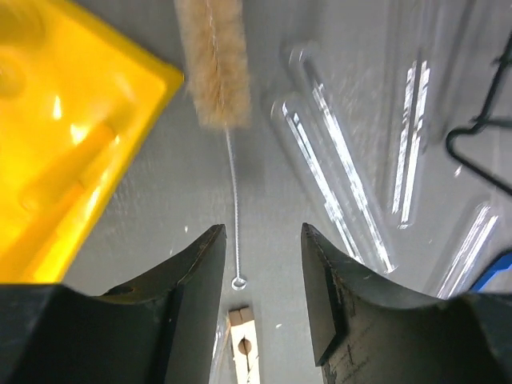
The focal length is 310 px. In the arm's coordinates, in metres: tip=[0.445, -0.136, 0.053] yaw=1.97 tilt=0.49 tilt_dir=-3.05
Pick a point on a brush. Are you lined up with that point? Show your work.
Brush: pixel (212, 34)
Where the gripper would land: (253, 203)
Offset right in the picture ≈ -0.016 m
Offset up in the picture ≈ 0.087 m
Picture right, in the arm's axes = (cos(yaw), sin(yaw)) = (cos(1.97), sin(1.97)) = (-0.389, 0.921)
Picture up, in the arm's axes = (-sin(yaw), cos(yaw)) = (-0.921, -0.389)
Move = offset right × picture right + offset up × picture up = -0.016 × (-0.389, 0.921) + 0.087 × (-0.921, -0.389) = (-0.074, -0.049) m
New position = tip + move = (0.445, -0.136) + (-0.074, -0.049) = (0.371, -0.185) m
Length of the move = √((-0.074)² + (-0.049)²) = 0.089 m
Lined up (within 0.02 m)? 0.089 ≥ 0.02, so no
